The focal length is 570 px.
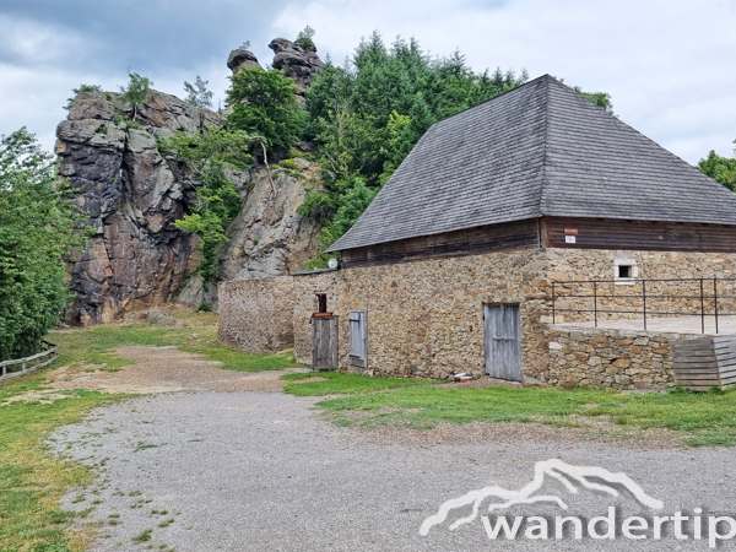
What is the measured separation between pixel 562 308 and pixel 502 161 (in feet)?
16.8

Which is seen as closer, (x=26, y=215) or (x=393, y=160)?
(x=26, y=215)

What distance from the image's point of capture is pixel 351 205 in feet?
108

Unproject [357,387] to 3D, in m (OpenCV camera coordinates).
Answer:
(-0.28, 3.09, 15.81)

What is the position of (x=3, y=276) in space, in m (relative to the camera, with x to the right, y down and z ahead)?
(-11.27, 0.02, 18.05)

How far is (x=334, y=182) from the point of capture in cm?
3866

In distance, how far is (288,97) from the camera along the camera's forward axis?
1823 inches

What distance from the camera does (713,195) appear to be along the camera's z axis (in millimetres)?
15289

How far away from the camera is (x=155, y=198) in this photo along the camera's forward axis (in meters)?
43.0

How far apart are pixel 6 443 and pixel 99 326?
3291 centimetres

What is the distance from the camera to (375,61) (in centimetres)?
4970

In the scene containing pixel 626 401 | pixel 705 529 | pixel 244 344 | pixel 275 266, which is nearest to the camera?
pixel 705 529

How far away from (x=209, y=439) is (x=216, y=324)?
3028 cm

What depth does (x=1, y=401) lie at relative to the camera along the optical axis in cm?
1411

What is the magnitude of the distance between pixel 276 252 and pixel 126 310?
12.7 m

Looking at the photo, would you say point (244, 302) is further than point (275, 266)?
No

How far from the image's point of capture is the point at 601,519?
482cm

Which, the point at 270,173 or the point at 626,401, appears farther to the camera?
the point at 270,173

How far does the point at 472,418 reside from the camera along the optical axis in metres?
9.23

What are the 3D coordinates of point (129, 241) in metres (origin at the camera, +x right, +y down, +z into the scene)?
(-17.27, -2.54, 41.94)

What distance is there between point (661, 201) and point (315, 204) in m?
26.4

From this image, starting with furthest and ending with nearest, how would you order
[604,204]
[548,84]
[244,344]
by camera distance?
[244,344], [548,84], [604,204]

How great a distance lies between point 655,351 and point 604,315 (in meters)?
2.85
